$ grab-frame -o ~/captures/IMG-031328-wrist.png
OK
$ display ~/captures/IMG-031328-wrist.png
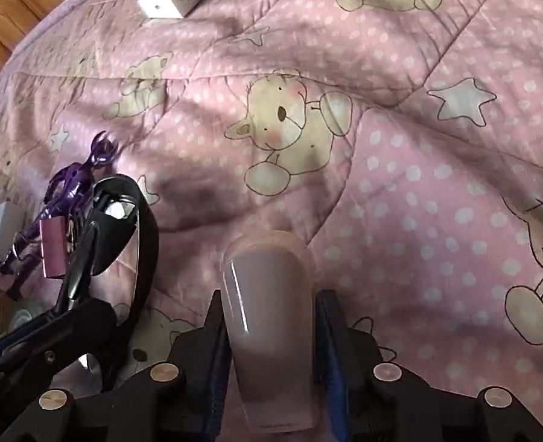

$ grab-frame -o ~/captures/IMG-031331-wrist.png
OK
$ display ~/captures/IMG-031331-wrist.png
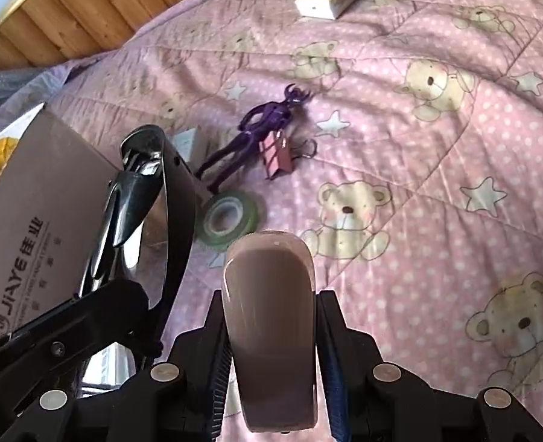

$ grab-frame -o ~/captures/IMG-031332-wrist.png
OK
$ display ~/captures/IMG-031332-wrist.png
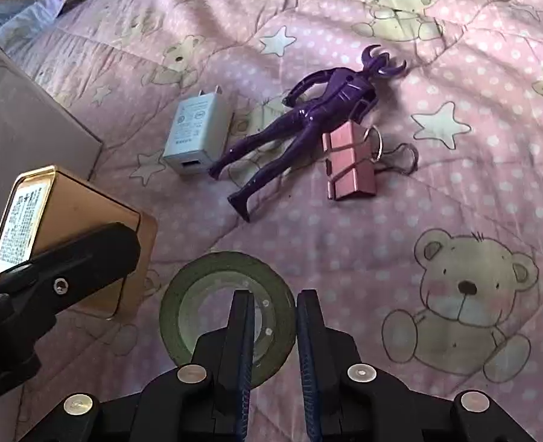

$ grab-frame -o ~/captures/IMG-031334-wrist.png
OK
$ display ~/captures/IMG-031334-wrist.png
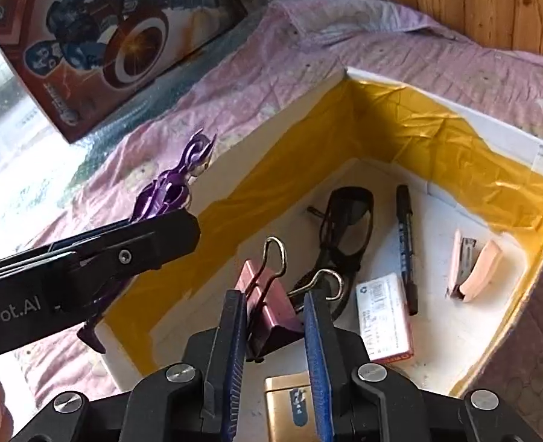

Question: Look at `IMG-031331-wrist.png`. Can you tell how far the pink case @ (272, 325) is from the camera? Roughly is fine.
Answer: Approx. 4 inches.

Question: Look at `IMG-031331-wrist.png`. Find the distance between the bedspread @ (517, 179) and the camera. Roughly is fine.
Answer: Approx. 8 inches.

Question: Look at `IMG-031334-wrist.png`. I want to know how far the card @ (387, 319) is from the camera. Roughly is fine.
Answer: Approx. 11 inches.

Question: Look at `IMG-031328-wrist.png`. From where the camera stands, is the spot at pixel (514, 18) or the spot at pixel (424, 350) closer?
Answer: The spot at pixel (424, 350).

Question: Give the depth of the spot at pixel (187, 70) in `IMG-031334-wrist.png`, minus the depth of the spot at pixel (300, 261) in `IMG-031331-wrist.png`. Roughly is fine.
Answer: 21 inches.

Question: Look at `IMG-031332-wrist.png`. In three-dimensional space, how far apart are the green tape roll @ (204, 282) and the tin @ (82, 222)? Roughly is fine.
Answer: Approx. 2 inches.

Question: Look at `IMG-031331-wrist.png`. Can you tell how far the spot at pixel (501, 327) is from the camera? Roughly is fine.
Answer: Approx. 6 inches.

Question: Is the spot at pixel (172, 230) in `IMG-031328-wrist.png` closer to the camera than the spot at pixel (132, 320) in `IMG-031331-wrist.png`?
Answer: No.

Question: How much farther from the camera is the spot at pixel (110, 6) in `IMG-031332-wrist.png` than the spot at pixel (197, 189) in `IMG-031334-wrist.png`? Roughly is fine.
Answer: 5 inches.

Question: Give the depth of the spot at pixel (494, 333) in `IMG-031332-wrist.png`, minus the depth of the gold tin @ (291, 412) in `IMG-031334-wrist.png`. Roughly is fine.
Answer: -4 inches.

